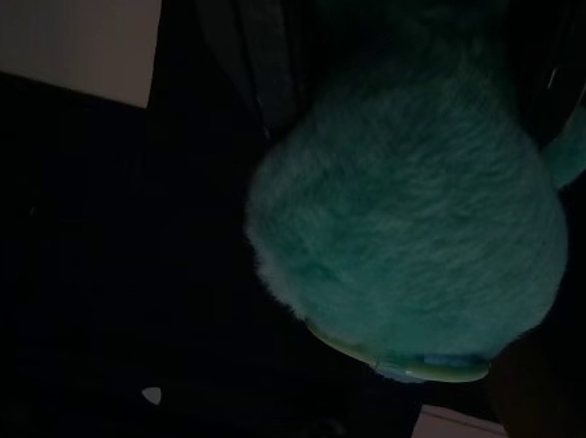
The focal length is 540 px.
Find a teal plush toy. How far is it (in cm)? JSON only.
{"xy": [415, 231], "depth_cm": 7.6}
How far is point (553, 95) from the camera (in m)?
0.08
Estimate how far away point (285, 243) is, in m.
0.09
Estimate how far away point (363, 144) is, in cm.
7.7
